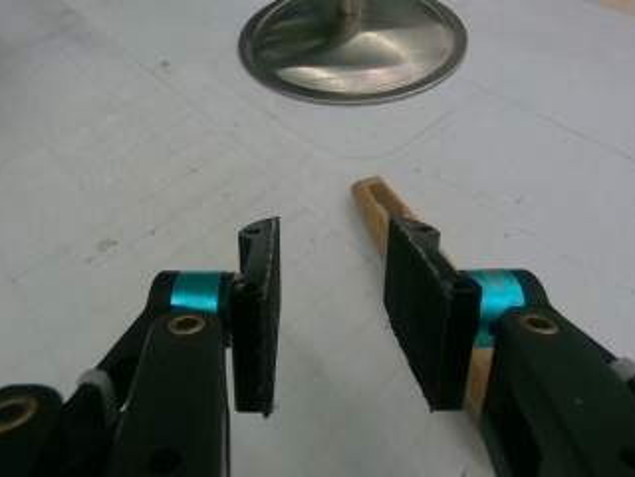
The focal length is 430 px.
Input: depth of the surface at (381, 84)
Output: Around 250 millimetres
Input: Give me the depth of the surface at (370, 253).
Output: Around 185 millimetres
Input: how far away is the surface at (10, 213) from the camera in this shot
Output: Around 204 millimetres
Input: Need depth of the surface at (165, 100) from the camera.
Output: Around 255 millimetres
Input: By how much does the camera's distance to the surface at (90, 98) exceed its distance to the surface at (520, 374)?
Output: Around 195 millimetres
